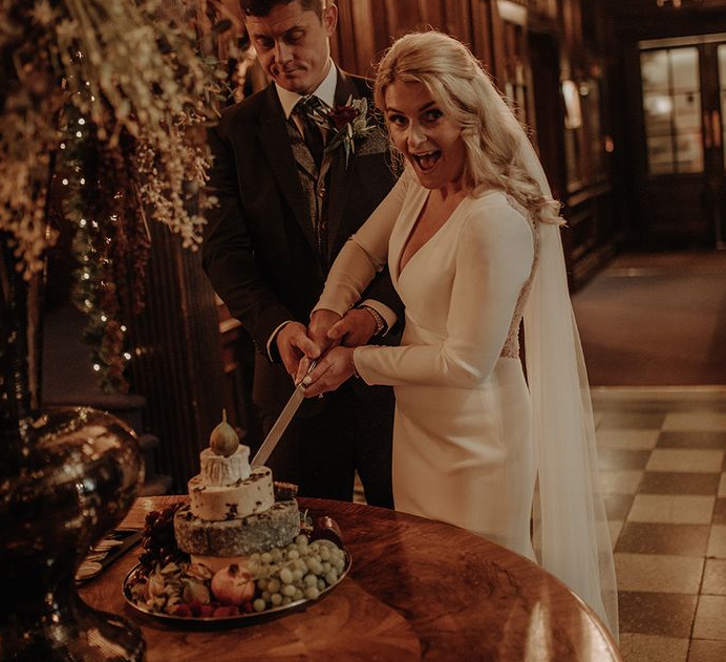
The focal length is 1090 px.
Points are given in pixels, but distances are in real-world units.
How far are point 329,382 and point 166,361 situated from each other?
2.20 meters

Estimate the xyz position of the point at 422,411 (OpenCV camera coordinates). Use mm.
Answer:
(127, 173, 2340)

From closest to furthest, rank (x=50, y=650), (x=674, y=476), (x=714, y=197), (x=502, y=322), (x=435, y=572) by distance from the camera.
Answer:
(x=50, y=650)
(x=435, y=572)
(x=502, y=322)
(x=674, y=476)
(x=714, y=197)

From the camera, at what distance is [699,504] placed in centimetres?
478

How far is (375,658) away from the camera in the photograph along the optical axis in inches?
58.4

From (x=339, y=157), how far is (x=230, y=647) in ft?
5.31

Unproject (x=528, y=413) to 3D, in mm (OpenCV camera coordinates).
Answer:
(356, 178, 2354)

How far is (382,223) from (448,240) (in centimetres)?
44

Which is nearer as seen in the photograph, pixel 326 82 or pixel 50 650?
pixel 50 650

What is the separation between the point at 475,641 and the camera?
1503 millimetres

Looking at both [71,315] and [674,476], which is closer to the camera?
[674,476]

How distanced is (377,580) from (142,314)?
2815 mm

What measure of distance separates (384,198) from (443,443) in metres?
0.74

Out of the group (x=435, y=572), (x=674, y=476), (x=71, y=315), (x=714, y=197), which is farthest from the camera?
(x=714, y=197)

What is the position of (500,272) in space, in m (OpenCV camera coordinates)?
(0.27, -0.11, 2.13)

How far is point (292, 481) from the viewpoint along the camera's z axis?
9.66ft

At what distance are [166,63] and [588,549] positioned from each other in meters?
1.57

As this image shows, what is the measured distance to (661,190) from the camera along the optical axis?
13867mm

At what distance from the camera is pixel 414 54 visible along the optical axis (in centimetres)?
221

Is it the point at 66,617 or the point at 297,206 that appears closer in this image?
the point at 66,617

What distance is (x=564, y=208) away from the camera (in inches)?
429

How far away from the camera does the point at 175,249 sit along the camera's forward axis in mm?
4340

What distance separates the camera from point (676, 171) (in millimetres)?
13755
